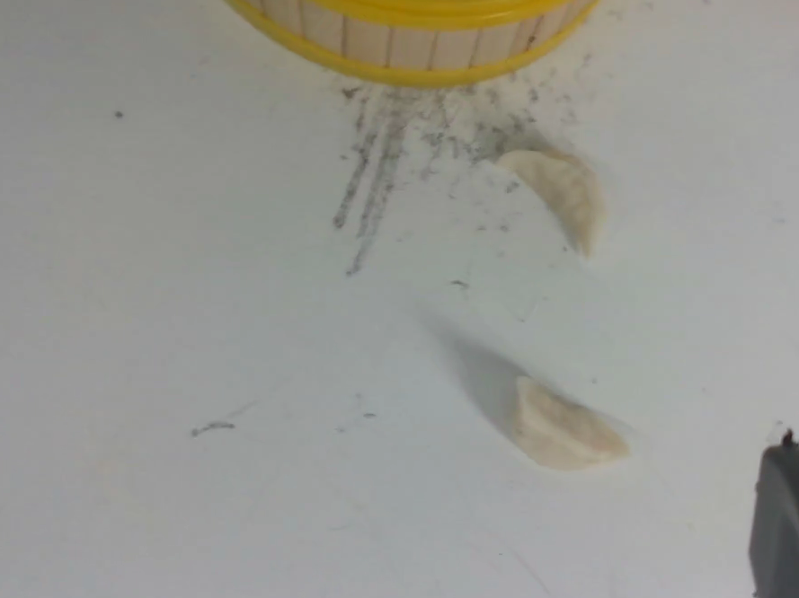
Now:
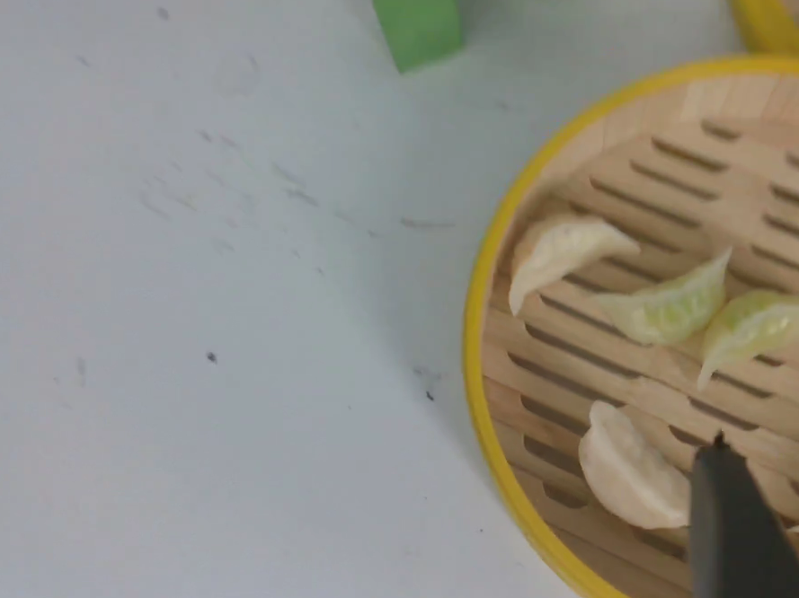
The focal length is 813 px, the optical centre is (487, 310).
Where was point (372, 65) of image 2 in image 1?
out of view
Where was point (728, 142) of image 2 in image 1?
out of view
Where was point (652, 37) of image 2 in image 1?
out of view
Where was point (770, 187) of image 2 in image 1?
out of view
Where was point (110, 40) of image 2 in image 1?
out of view
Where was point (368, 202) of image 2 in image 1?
out of view
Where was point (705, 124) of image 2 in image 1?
out of view
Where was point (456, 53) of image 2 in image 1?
out of view
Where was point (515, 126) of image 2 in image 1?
out of view
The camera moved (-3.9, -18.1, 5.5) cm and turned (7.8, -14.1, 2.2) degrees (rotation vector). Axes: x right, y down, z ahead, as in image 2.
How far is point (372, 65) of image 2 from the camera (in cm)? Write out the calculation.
Match in image 1: out of view, so can't triangulate
Estimated depth: about 41.3 cm
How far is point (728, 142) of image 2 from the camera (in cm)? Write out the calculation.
Match in image 1: out of view, so can't triangulate
Estimated depth: about 34.9 cm
